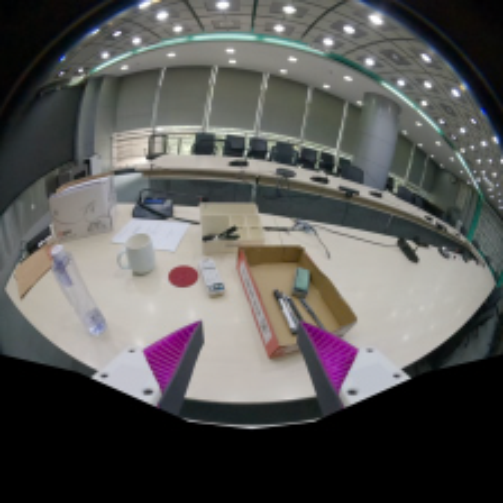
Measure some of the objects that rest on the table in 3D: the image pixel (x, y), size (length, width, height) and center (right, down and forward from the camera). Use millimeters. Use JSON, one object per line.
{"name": "white power strip", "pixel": [214, 284], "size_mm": [145, 50, 29], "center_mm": [-118, 74, 554]}

